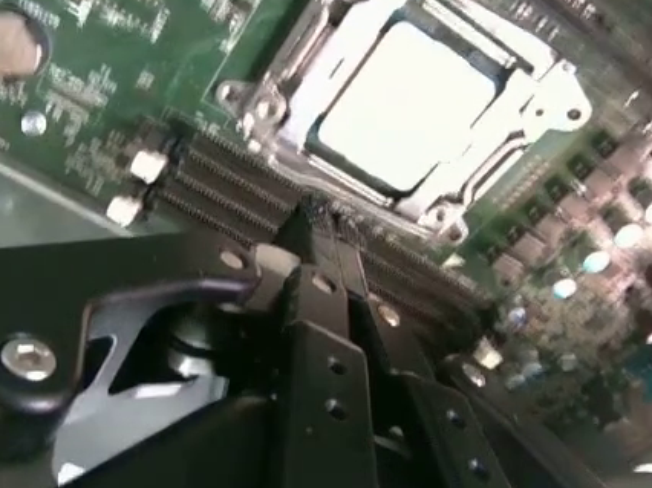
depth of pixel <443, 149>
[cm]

About 19.9 cm.

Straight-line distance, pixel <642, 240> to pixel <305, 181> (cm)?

About 12.3 cm.

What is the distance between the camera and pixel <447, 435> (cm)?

About 8.7 cm.

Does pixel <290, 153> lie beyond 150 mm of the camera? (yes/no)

Yes.

